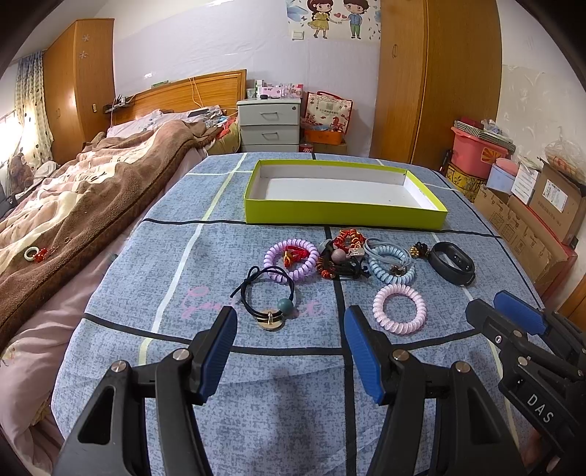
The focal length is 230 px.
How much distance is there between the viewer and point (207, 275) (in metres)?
0.210

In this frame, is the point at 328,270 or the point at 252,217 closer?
the point at 328,270

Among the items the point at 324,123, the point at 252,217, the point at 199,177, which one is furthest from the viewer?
the point at 324,123

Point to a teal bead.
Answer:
[285, 305]

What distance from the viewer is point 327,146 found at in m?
1.552

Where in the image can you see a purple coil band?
(292,259)

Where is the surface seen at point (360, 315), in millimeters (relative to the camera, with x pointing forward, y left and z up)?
(105, -35, -32)

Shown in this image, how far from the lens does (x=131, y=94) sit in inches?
53.93

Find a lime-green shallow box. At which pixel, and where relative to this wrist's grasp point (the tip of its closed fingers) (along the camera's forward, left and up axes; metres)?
(344, 214), offset (0.130, -0.066, 0.080)

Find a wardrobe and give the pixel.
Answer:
[440,80]

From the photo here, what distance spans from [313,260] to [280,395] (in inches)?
4.79

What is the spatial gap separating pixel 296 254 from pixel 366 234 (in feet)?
0.308

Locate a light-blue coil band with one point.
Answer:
(391, 261)

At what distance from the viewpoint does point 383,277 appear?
20.4 centimetres

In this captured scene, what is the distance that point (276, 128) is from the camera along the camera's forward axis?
4.168ft

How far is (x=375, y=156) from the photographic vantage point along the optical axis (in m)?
1.583

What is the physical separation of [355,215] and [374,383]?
0.721ft

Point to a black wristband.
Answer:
(452, 263)

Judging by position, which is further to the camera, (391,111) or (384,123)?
(384,123)

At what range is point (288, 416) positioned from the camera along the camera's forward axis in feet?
0.377

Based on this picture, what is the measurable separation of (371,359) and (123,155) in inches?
51.41

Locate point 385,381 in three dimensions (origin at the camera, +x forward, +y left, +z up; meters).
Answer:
(0.065, -0.034, -0.046)

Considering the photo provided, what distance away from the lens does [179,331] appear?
0.523 ft
